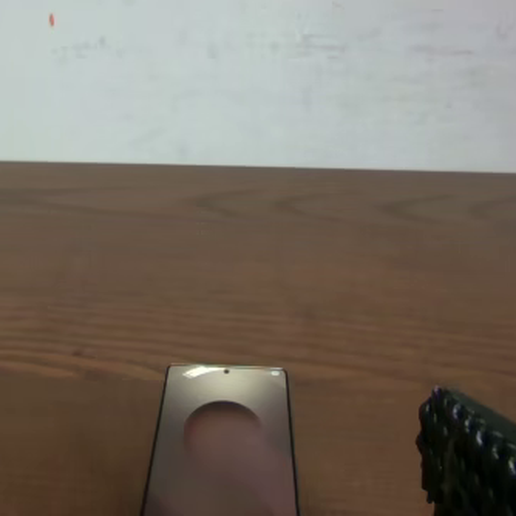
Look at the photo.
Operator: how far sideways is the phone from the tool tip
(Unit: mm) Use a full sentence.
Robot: The side offset from the fingertips to the phone works out to 12 mm to the right.
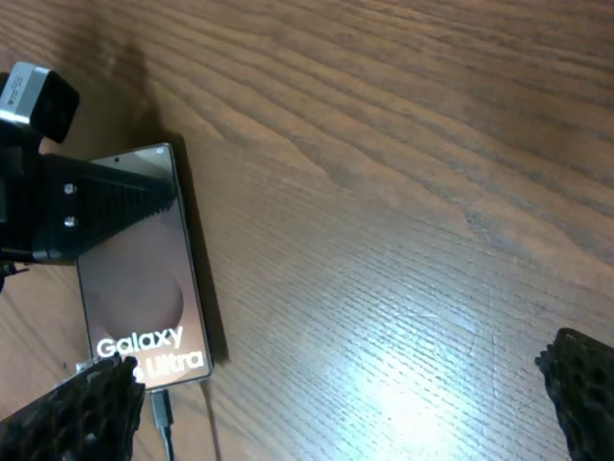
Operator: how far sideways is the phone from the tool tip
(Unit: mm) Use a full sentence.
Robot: The side offset from the fingertips to the phone works out to 132 mm to the left.
